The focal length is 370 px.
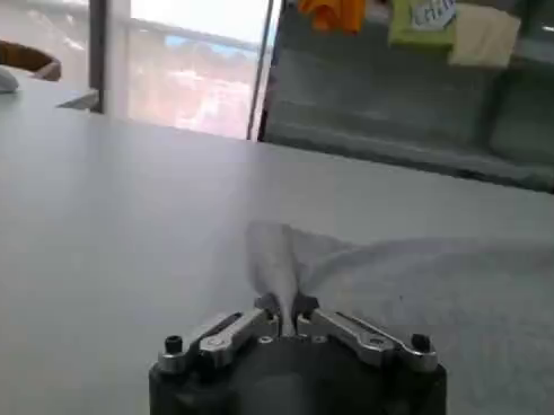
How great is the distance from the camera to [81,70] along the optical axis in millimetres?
1613

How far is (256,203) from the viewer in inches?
14.37

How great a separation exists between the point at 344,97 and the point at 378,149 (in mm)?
414

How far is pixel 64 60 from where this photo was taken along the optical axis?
1596 mm

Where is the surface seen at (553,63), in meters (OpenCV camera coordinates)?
(0.849, -0.442, 1.175)

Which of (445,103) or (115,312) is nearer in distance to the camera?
(115,312)

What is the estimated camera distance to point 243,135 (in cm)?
171.3

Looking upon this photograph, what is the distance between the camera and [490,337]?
9.31 inches

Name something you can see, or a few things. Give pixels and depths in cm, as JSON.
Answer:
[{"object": "shelves", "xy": [443, 78], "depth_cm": 149.6}]

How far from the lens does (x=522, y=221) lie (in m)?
0.498

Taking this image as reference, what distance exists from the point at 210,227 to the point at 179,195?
6.5 centimetres

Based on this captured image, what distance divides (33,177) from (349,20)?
951 mm

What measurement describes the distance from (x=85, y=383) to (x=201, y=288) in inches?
3.39

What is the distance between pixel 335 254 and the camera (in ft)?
0.933

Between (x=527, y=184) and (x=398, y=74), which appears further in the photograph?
(x=398, y=74)

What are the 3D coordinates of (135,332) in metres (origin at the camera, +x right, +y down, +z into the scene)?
(-0.071, 0.063, 0.184)

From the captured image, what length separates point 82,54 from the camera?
1.591 m

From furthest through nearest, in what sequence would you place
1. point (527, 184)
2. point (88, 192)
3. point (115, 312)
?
point (527, 184)
point (88, 192)
point (115, 312)
